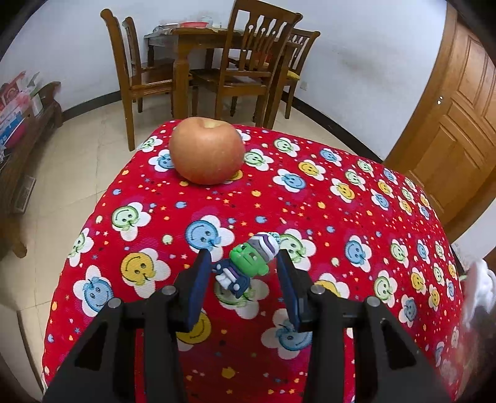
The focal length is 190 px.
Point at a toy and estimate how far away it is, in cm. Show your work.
Position in the image: (248, 259)
Opposite edges: (237, 245), (263, 275)
Apparent size = sqrt((263 - 237)**2 + (275 - 245)**2) = 40 px
Actual size ~ 2.5 cm
Depth = focal length * actual size / apparent size = 190 * 2.5 / 40 = 11.9 cm
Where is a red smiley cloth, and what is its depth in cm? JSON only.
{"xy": [352, 221], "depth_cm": 18.9}
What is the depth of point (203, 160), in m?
0.161
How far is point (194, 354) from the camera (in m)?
0.092
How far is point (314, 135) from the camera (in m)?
1.542
